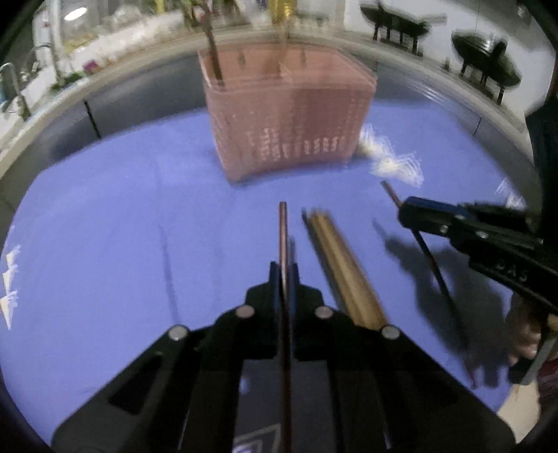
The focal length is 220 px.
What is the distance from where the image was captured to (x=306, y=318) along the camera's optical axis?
2.98 inches

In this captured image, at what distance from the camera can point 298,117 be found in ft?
0.58

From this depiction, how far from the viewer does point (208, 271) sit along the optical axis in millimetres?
162

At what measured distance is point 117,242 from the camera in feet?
0.54

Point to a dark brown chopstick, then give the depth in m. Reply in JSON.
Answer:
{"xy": [283, 230], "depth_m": 0.146}

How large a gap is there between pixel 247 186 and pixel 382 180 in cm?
15.7

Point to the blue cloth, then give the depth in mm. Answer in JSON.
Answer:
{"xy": [122, 227], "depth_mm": 174}

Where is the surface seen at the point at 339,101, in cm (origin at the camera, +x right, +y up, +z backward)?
(5.3, 11.3, -17.6)

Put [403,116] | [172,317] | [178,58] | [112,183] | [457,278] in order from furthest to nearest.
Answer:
[178,58] → [403,116] → [112,183] → [457,278] → [172,317]

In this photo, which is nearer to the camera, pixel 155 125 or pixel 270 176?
pixel 270 176

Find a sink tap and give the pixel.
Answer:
[14, 84]

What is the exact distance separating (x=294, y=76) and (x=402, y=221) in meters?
0.20

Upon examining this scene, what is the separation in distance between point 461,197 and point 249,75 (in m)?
0.34

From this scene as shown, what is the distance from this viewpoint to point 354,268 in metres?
0.17

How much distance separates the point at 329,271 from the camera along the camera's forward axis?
170 millimetres

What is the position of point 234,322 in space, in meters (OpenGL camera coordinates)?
(-0.017, -0.037, -0.071)

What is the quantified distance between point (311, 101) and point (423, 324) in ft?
0.72

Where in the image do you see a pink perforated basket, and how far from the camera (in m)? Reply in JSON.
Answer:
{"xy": [289, 118], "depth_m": 0.175}

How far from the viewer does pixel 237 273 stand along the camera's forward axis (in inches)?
6.44

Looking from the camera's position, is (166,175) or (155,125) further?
(155,125)

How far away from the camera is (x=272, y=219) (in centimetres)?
19.5
